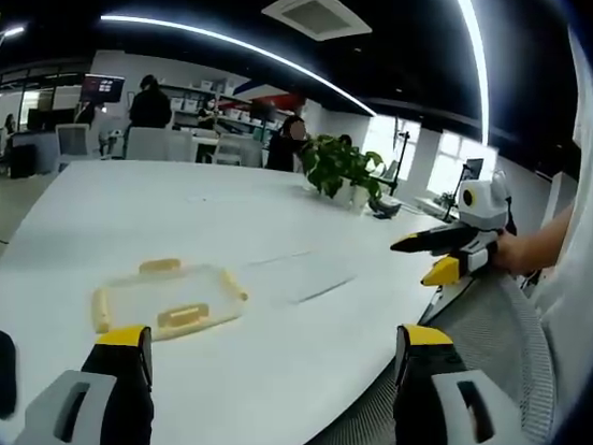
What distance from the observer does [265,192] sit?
2.794 ft

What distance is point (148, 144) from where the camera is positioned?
1188 mm

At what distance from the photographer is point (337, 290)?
0.366 metres

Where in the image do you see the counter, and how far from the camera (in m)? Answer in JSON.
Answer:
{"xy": [269, 231], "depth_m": 0.525}

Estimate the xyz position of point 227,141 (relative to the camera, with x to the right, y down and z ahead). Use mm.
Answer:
(-852, -1009, 2610)

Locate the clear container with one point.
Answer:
(169, 298)

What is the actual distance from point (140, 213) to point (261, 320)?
1.231 ft

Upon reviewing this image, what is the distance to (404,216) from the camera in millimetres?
1157

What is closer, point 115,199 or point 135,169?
point 115,199

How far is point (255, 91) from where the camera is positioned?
4.434m

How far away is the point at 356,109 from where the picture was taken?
526.0 cm

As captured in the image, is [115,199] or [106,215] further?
[115,199]

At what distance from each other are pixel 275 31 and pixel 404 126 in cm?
366.0

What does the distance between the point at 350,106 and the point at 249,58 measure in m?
2.872

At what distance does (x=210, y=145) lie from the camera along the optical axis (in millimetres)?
2812

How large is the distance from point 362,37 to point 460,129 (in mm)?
3138

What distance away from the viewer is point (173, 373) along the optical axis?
0.506ft

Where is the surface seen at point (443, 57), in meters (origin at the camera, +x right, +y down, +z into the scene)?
(2.223, -2.438, 2.162)

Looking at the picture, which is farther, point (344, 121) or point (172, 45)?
point (344, 121)
